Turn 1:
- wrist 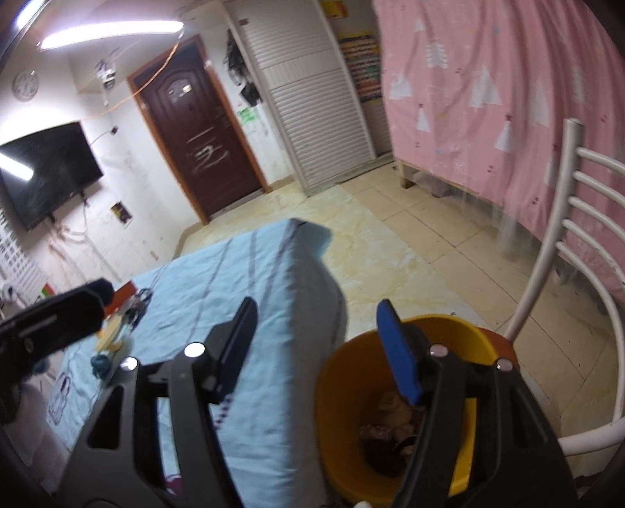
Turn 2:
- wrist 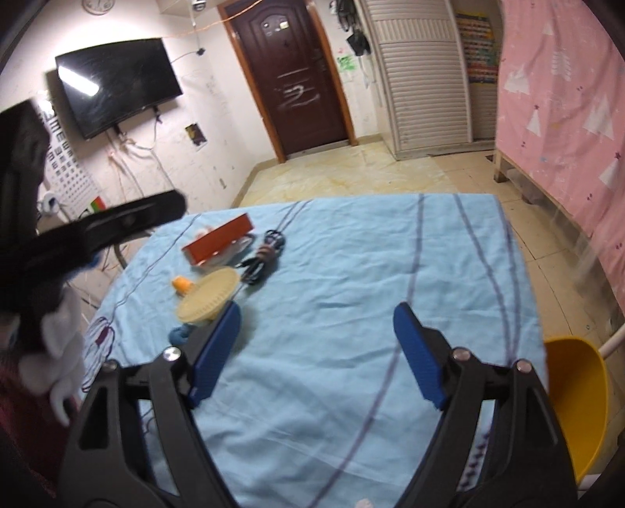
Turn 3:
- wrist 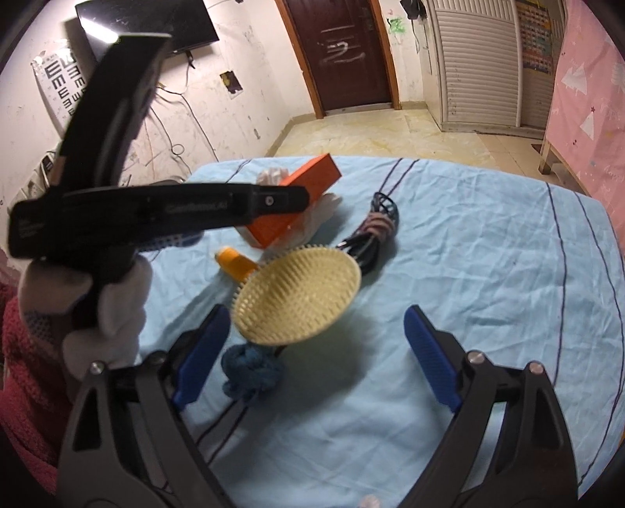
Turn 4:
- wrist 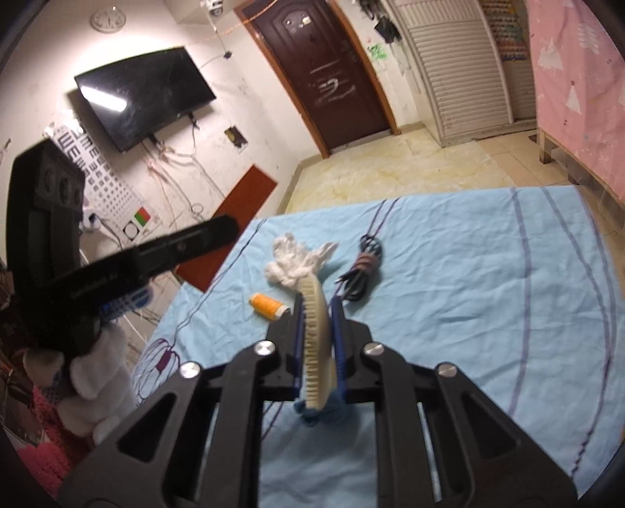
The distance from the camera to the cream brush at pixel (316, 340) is 0.10 m.
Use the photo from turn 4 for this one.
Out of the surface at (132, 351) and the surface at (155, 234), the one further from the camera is the surface at (155, 234).
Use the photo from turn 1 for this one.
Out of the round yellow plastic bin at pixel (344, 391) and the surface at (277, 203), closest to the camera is the round yellow plastic bin at pixel (344, 391).
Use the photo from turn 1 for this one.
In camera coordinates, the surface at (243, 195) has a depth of 2.69 m.
